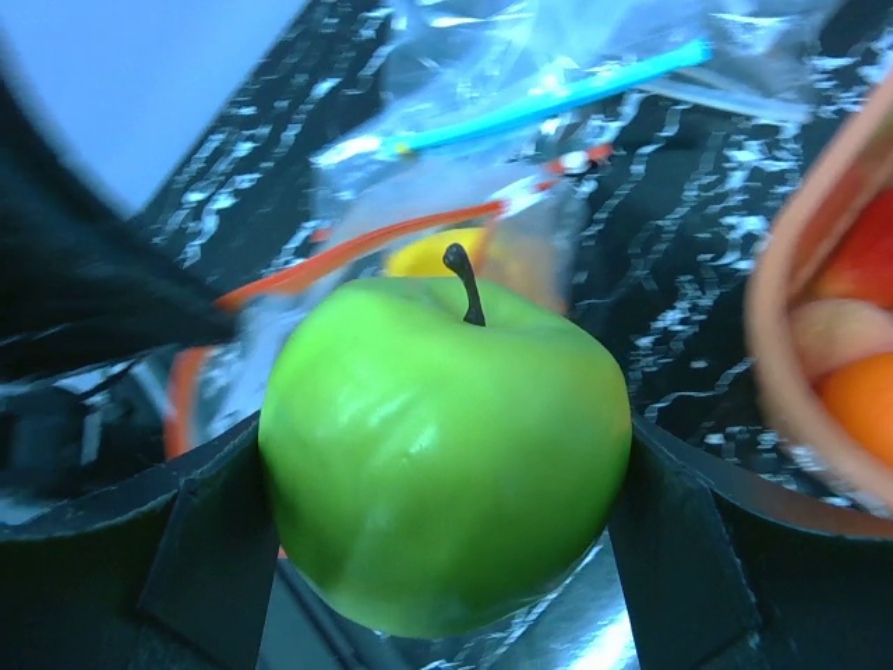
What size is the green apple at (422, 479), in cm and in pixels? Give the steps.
Real span: about 8.1 cm
Opposite edges: (356, 622), (511, 292)
Span in pixels = sqrt((511 - 356)^2 + (622 - 292)^2) = 365 px
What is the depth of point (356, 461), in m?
0.09
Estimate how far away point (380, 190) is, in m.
0.49
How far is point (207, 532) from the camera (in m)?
0.09
